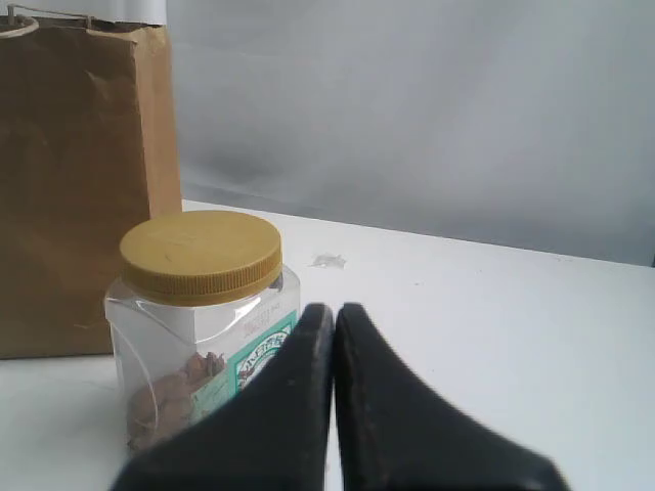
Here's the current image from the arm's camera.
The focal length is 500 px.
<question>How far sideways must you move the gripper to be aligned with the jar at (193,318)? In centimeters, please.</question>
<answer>Left: 7.2 cm.</answer>
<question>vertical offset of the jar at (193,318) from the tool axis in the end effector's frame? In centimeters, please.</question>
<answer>Down: 6.9 cm.</answer>
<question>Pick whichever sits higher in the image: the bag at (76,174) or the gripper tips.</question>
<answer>The bag at (76,174).</answer>
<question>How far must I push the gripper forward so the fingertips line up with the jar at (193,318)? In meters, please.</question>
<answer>About 0.139 m.</answer>
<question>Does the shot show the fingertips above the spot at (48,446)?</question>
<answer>Yes.</answer>
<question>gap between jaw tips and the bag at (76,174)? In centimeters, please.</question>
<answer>About 33.1 cm.</answer>
